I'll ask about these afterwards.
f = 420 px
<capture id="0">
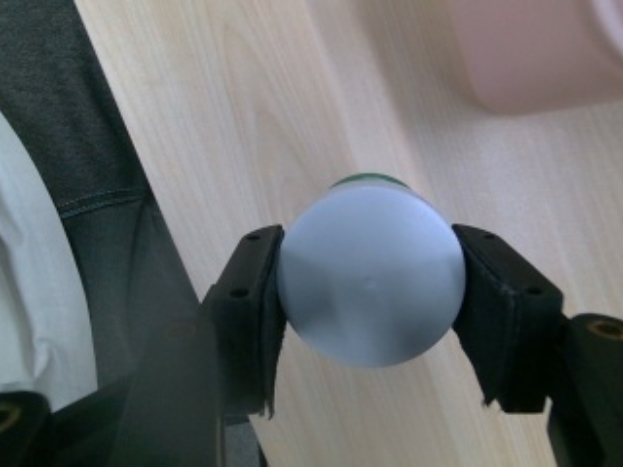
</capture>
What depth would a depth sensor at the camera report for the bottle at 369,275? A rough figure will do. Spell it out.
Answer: three inches
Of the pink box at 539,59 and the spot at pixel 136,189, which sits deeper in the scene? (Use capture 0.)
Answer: the spot at pixel 136,189
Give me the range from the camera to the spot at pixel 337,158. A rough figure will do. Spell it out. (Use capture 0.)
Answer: eight inches
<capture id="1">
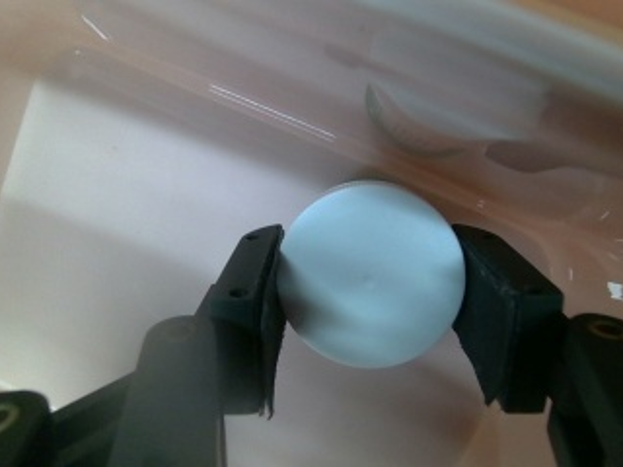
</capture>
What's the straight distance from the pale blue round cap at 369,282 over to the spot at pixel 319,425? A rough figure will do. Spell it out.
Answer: four inches
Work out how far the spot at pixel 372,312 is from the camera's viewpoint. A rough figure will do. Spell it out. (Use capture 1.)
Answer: three inches
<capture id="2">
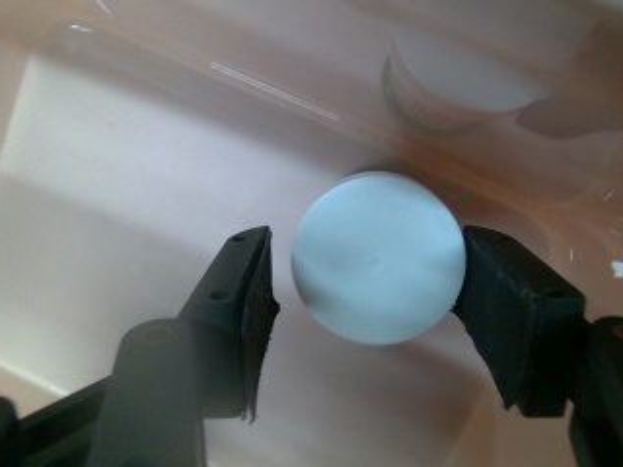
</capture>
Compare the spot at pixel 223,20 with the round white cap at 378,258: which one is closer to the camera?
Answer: the round white cap at 378,258
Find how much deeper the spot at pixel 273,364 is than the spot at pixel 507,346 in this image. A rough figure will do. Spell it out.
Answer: three inches
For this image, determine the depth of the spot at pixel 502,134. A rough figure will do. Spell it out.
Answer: five inches
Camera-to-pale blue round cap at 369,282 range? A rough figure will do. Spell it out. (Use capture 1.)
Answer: three inches
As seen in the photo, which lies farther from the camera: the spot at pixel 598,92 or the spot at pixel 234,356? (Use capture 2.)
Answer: the spot at pixel 598,92
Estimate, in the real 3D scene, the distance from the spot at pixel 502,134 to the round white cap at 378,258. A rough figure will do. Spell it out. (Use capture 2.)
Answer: three inches
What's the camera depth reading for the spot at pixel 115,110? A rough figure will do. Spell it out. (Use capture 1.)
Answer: six inches
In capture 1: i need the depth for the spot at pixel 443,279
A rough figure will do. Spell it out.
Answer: three inches
